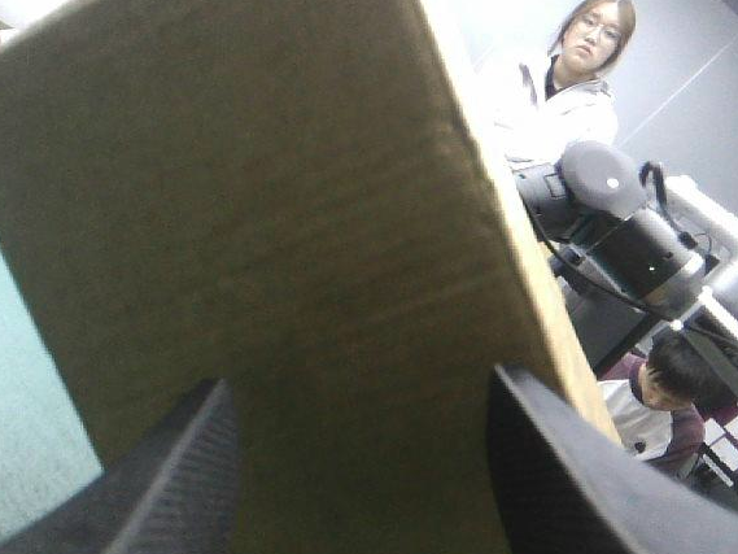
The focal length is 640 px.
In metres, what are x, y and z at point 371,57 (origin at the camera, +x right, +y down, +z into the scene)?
(0.000, -0.038, 0.109)

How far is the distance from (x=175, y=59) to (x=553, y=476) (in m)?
0.091

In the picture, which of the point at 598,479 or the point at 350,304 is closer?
the point at 598,479

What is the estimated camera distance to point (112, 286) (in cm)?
12.7

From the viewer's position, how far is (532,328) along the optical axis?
0.384ft

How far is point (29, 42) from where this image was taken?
0.381ft

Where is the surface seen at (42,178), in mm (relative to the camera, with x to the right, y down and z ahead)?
(-63, -19, 123)

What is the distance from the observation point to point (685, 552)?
0.210ft

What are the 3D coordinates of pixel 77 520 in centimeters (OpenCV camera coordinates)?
(-3.4, 2.8, 7.5)

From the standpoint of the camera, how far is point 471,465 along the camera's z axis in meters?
0.125

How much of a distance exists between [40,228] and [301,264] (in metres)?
0.053

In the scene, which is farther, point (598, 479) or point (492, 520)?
point (492, 520)

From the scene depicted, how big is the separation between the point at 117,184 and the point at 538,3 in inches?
124.30

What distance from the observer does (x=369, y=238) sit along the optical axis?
117mm

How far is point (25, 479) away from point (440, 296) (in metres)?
0.370

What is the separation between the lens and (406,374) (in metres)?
0.122

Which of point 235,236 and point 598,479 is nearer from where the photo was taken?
point 598,479

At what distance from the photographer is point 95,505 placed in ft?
0.257

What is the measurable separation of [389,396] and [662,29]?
3224 mm

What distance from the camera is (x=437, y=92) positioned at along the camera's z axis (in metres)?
0.108

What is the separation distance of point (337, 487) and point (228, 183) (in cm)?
6.4
